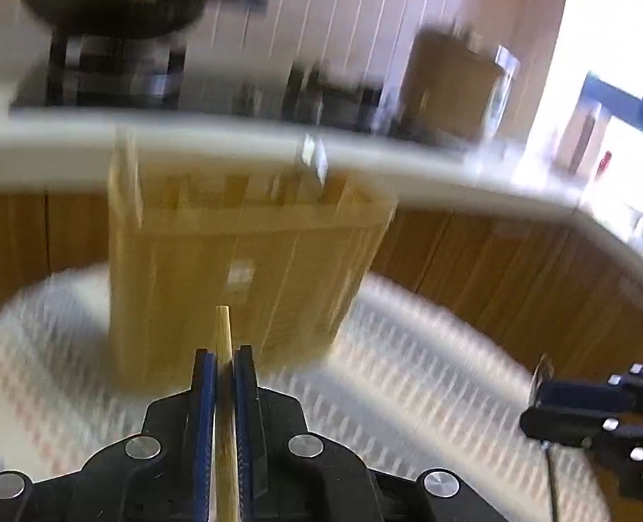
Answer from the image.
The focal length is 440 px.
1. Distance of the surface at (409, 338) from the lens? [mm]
Roughly 433 mm
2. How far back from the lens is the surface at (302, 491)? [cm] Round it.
Roughly 7 cm
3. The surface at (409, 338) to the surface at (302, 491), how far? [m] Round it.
Roughly 0.37 m
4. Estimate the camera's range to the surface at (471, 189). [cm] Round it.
Roughly 68 cm
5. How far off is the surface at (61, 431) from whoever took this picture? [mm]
Roughly 230 mm
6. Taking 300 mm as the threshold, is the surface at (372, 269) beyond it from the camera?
Yes
